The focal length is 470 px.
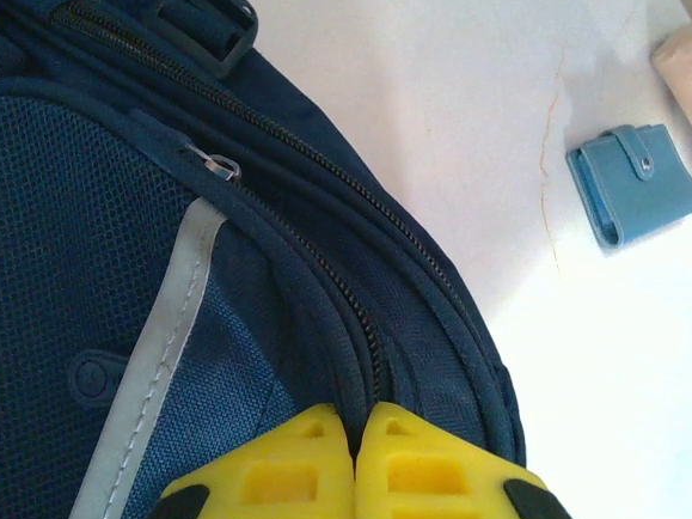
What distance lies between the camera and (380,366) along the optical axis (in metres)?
0.086

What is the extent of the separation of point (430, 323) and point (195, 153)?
66 mm

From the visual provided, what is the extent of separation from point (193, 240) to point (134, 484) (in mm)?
52

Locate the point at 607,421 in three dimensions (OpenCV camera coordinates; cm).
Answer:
(17.4, 10.8, 30.9)

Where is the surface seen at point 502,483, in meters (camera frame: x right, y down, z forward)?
(0.021, 0.030, 0.063)

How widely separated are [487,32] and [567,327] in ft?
0.674

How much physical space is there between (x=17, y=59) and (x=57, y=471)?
10.2cm

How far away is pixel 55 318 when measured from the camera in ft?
0.362

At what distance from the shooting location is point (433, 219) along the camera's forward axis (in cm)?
27.6

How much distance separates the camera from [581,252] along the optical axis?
1.058ft

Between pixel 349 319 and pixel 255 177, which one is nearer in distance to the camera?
pixel 349 319

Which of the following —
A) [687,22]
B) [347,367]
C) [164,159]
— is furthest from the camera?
[687,22]

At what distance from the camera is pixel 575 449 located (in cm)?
29.4

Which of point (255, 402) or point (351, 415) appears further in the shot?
point (255, 402)

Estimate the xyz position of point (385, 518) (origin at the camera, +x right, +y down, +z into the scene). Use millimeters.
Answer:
(5, 31, 56)

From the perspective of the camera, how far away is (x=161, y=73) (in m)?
0.114

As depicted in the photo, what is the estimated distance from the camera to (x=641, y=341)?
0.335 metres

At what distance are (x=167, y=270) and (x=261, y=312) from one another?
0.023m

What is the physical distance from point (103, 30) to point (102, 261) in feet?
0.187

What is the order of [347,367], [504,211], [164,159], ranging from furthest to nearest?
[504,211], [164,159], [347,367]

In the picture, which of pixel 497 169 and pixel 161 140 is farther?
pixel 497 169

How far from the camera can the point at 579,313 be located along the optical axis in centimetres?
31.3

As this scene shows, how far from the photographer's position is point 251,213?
9.6 centimetres
